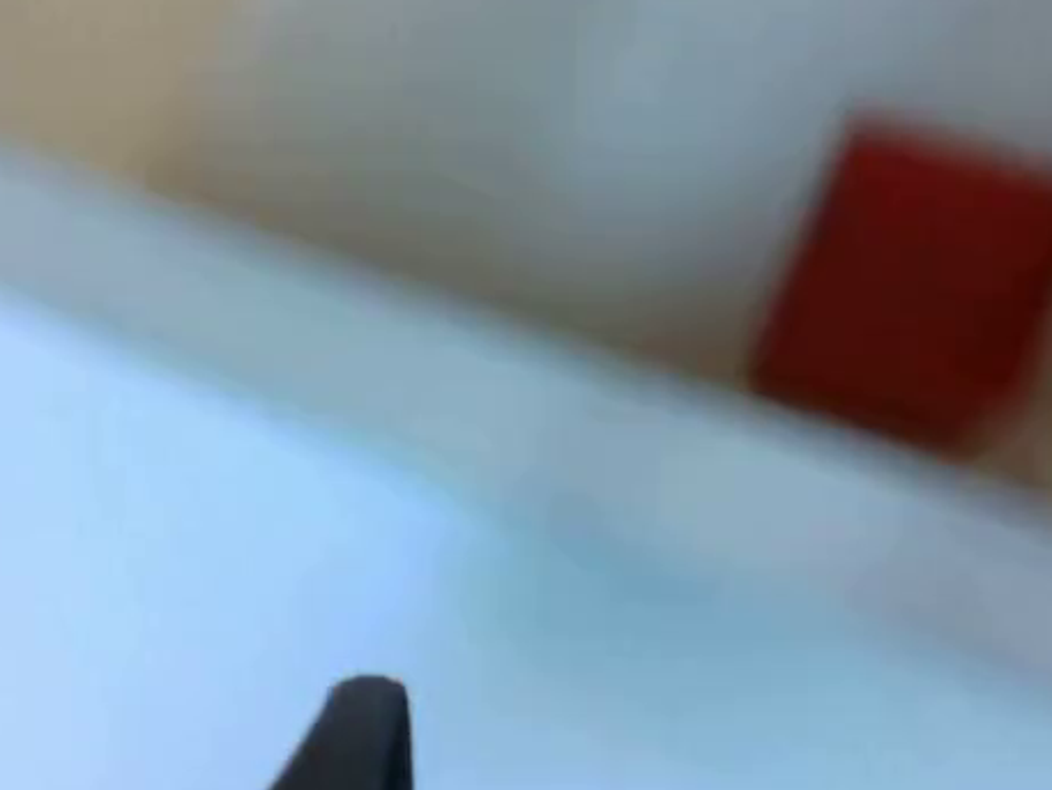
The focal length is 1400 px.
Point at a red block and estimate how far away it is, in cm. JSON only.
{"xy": [919, 284], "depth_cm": 28.2}
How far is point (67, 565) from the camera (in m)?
0.31
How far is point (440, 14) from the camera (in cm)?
34.1
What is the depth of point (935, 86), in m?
0.32
